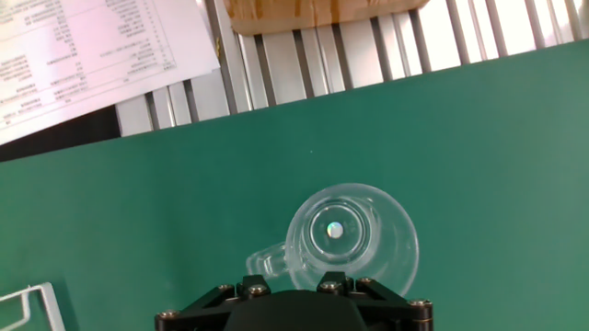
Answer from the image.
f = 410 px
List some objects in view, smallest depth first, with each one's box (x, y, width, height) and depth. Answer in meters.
1. white plastic frame: [0, 282, 65, 49], 0.401 m
2. white printed paper: [0, 0, 219, 144], 0.417 m

